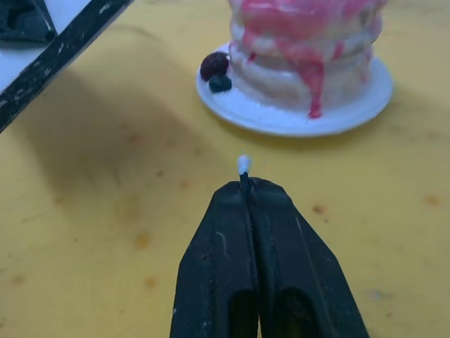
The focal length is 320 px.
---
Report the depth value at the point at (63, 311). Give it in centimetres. 12.3 cm
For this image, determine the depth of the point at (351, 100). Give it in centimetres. 17.1 cm
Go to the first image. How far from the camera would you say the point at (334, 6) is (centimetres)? 14.1 cm
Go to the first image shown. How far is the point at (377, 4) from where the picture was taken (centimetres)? 14.7 cm
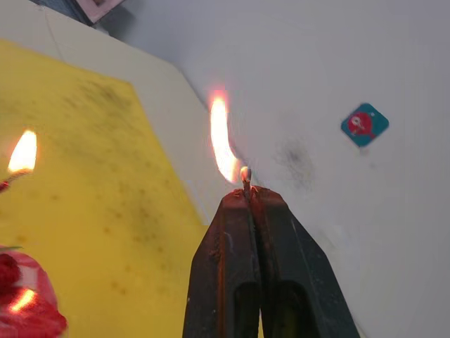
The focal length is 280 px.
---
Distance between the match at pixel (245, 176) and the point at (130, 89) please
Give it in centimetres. 45.9 cm
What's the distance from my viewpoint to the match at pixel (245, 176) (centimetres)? 11.0 cm
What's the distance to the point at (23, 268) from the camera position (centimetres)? 14.0 cm
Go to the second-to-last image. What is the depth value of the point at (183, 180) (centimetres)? 16.6 cm
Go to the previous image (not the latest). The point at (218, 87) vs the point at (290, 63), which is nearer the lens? the point at (290, 63)
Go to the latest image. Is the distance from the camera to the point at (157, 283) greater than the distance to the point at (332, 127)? no
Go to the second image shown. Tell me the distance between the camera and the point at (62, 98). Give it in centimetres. 36.8 cm
